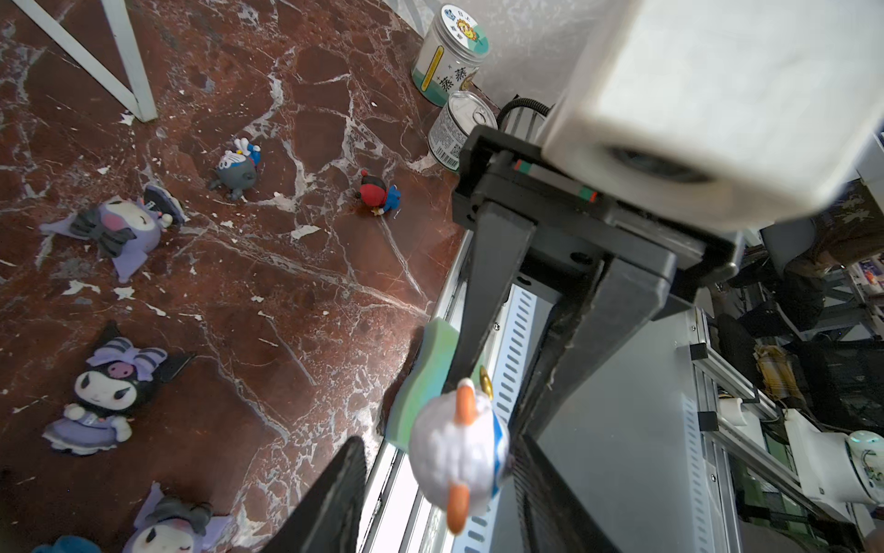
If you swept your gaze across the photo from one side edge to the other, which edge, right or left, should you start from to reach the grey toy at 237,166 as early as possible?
Left
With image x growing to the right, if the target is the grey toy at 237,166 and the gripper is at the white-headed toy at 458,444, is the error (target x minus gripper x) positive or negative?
Negative
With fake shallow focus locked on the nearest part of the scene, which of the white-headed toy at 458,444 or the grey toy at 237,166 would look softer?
The grey toy
